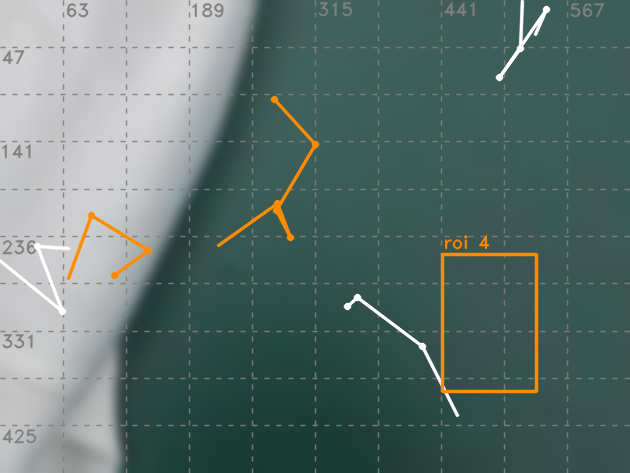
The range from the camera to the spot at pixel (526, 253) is 0.268 m.
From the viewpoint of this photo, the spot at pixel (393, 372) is 0.264 m away.
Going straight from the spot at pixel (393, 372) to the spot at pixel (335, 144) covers 0.051 m.
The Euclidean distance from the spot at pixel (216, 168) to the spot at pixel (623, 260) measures 0.089 m.
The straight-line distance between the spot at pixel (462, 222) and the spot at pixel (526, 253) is 0.015 m.
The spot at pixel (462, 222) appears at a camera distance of 0.267 m.
